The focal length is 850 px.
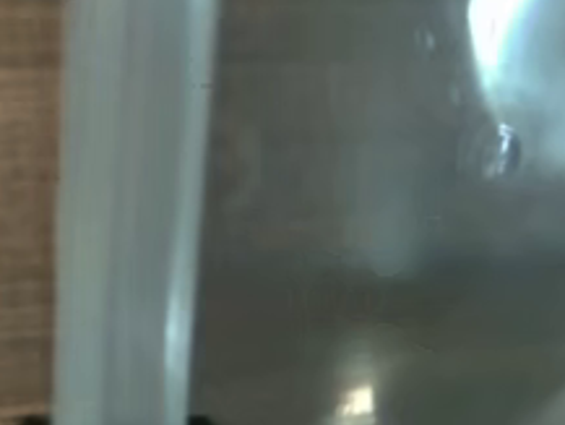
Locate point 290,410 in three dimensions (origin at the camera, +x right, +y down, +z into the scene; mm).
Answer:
(1, 41, 184)

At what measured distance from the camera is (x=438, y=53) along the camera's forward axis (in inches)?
6.67

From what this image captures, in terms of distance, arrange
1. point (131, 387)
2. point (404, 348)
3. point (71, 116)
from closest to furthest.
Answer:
point (71, 116)
point (131, 387)
point (404, 348)

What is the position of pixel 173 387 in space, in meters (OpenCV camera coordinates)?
(-0.023, 0.035, 0.172)

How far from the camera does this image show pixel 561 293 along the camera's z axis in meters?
0.202

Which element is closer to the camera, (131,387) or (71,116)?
(71,116)

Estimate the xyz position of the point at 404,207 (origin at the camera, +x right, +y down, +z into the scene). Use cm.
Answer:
(2.4, -0.1, 17.9)

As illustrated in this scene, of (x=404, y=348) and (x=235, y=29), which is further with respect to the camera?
(x=404, y=348)

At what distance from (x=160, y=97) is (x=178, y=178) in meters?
0.016

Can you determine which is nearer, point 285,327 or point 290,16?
point 290,16

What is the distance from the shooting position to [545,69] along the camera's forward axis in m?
0.180

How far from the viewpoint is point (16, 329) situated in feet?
0.509

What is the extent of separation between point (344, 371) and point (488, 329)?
34 mm

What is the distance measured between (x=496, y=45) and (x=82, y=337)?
0.324ft

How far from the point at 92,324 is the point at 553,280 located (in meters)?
0.102

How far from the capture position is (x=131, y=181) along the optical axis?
6.06 inches

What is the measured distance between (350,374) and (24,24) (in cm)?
10.0

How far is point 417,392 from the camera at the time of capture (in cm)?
19.6

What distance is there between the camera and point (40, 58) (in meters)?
0.140

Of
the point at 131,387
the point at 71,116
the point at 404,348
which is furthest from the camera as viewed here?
the point at 404,348

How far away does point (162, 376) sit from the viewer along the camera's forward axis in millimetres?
171

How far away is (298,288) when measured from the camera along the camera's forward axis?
0.573 ft

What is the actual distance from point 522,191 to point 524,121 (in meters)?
0.015
